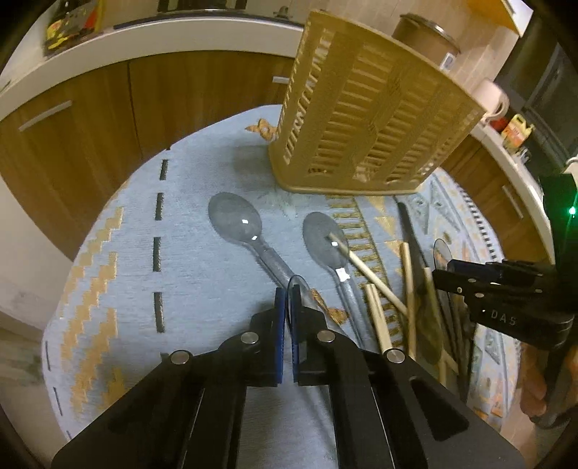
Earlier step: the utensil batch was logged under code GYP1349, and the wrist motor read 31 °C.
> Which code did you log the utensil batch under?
Code GYP1349
> From the camera, how far is the spot at (391, 86) in cm? Format: JSON
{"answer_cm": 10.3}
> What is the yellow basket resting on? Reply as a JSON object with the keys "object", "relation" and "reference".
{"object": "yellow basket", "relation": "on", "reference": "cloth-covered surface"}
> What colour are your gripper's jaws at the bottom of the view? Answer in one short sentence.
The jaws are black.
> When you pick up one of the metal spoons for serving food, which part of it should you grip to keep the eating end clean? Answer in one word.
Handle
> Distance of the spot at (233, 220) from the lens in cm? Format: JSON
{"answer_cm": 16.0}
